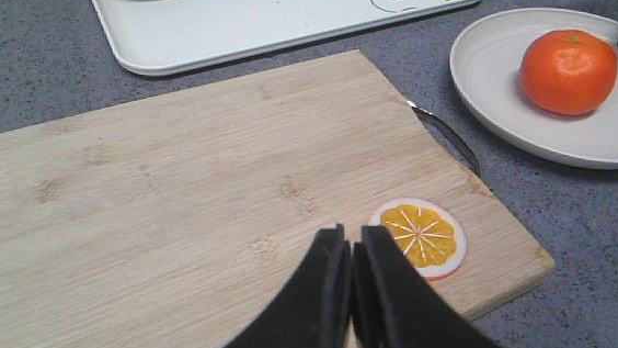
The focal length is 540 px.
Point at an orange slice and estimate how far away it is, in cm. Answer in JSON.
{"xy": [430, 236], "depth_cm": 31.5}
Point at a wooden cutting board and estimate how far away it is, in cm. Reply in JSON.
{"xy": [159, 216], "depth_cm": 31.4}
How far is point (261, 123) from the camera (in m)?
0.380
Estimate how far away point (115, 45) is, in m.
0.440
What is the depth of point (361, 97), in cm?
41.2
